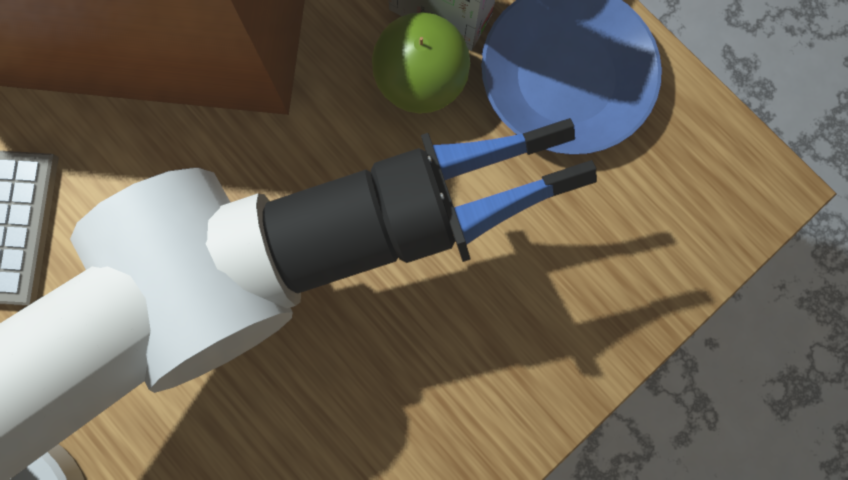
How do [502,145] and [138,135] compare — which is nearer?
[502,145]

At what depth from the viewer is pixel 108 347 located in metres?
0.449

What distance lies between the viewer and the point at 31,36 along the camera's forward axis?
0.538m

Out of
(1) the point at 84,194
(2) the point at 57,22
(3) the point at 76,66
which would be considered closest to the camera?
(2) the point at 57,22

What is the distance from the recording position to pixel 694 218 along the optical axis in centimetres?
64.1

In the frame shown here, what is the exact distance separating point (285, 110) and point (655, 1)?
1217mm

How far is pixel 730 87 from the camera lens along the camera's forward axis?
5.166 feet

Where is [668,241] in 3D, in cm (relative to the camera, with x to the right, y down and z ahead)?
(21.1, 0.1, 63.7)

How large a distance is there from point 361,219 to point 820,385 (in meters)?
1.325

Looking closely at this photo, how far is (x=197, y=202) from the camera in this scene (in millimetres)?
489

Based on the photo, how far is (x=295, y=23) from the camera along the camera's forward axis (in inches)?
25.33

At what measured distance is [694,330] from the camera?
2.048 feet

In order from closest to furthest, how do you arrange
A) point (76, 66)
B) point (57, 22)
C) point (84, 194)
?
point (57, 22) → point (76, 66) → point (84, 194)

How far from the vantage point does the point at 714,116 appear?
2.156 ft

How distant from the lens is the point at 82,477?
59.5 centimetres

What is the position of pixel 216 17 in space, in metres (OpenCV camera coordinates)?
(-0.134, -0.143, 0.477)

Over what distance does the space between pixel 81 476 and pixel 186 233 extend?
0.259 m

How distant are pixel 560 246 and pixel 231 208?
0.936ft

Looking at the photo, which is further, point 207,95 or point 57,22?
point 207,95

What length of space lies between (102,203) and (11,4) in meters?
0.149

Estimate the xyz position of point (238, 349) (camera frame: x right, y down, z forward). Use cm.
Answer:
(-13.3, 7.9, 53.1)

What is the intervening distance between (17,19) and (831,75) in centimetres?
158.5
